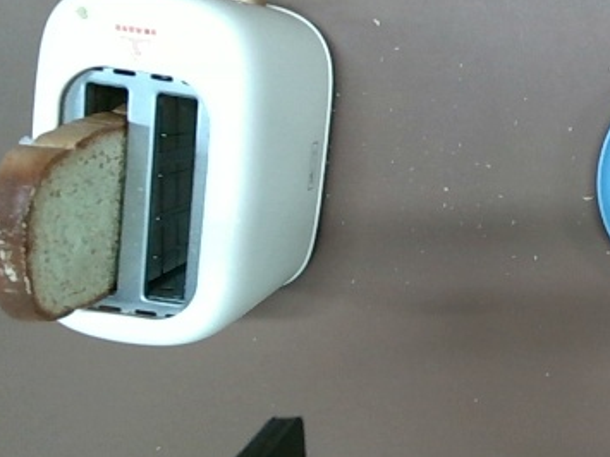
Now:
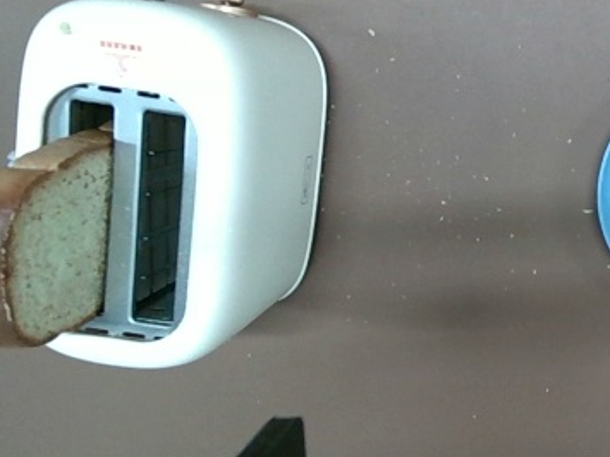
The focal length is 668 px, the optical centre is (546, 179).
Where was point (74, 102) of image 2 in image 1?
[89, 84]
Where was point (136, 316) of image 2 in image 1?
[148, 295]
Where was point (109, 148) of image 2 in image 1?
[123, 130]
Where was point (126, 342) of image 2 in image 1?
[137, 320]
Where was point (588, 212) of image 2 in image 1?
[588, 199]
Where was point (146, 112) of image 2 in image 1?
[160, 95]
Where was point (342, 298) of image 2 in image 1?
[346, 283]
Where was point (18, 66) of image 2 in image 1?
[29, 53]
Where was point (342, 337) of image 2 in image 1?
[346, 322]
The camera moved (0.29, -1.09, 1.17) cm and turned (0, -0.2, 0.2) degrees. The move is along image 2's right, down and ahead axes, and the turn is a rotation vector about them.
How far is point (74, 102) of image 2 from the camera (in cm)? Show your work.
Same point in image 1: (89, 84)
Lens distortion: too large to triangulate
Depth ≈ 38.1 cm
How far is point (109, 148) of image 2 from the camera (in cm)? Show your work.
Same point in image 1: (123, 130)
Lens distortion: too large to triangulate
Depth ≈ 38.1 cm
